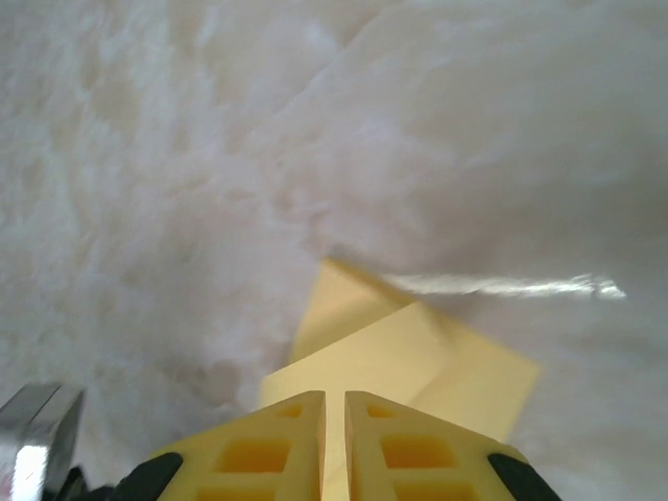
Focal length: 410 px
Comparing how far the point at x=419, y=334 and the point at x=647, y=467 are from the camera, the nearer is the point at x=647, y=467.
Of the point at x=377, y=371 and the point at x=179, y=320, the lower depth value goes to the point at x=377, y=371.
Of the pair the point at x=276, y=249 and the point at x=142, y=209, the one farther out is the point at x=142, y=209.
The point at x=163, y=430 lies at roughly twenty-five centimetres from the camera.
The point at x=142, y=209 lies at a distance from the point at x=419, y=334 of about twenty centimetres.
